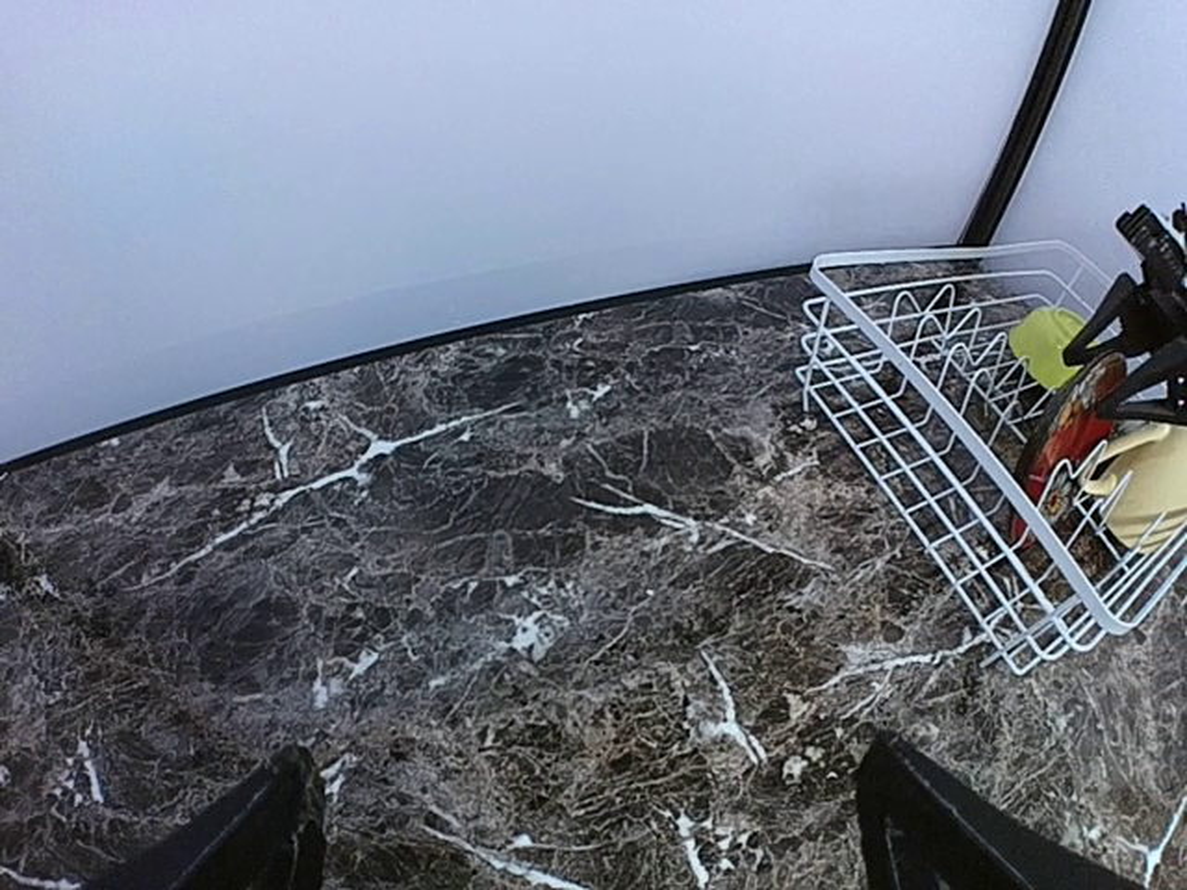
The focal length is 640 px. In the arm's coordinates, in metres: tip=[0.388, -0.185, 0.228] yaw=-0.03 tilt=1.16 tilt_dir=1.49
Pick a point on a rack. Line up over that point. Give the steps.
Rack: at (913, 371)
Where the gripper would land: (537, 873)
Gap right in the picture ≈ 0.202 m
Gap up in the picture ≈ 0.235 m
Picture right, in the arm's axes = (cos(yaw), sin(yaw)) = (cos(-0.03), sin(-0.03)) = (1.000, -0.030)
Picture up, in the arm's axes = (-sin(yaw), cos(yaw)) = (0.030, 1.000)
Move = gap right × picture right + gap up × picture up = 0.202 × (1.000, -0.030) + 0.235 × (0.030, 1.000) = (0.209, 0.229) m
New position = tip + move = (0.388, -0.185) + (0.209, 0.229) = (0.597, 0.044) m
Length of the move = √(0.209² + 0.229²) = 0.310 m
Already lined up (within 0.02 m)? 0.310 ≥ 0.02, so no
